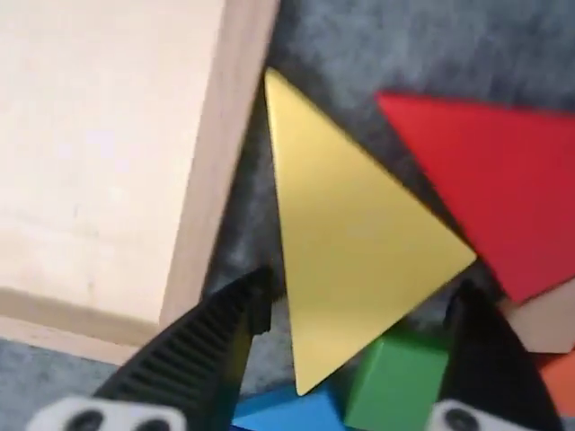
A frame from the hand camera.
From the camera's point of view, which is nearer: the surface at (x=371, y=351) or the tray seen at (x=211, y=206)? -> the tray seen at (x=211, y=206)
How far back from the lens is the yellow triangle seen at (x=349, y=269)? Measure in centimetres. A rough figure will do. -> 11 cm
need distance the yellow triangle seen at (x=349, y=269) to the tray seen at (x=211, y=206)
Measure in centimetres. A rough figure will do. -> 4 cm
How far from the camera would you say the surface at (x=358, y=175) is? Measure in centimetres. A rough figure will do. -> 10 cm
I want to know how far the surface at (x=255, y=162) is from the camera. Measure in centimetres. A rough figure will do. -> 11 cm
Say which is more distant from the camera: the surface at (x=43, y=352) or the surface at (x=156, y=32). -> the surface at (x=43, y=352)
